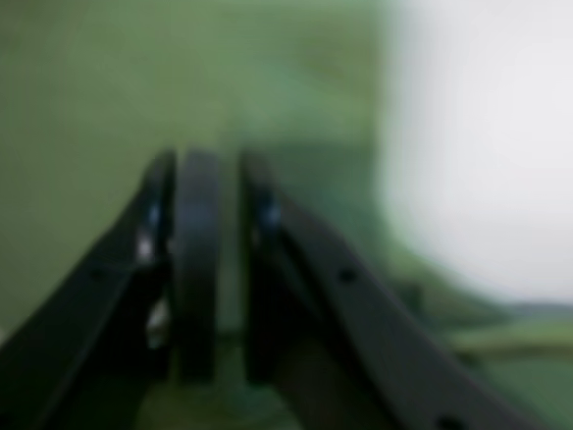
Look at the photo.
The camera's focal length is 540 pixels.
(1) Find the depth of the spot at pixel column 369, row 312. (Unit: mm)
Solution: 75 millimeters.
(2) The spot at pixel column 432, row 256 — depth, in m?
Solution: 0.154 meters.
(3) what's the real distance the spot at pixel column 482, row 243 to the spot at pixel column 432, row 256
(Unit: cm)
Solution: 1.4 centimeters.
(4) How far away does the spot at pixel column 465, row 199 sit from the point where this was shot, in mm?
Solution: 155 millimeters.
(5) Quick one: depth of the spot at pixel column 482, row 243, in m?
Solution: 0.155 meters.
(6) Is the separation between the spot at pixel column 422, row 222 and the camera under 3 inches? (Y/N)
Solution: N.
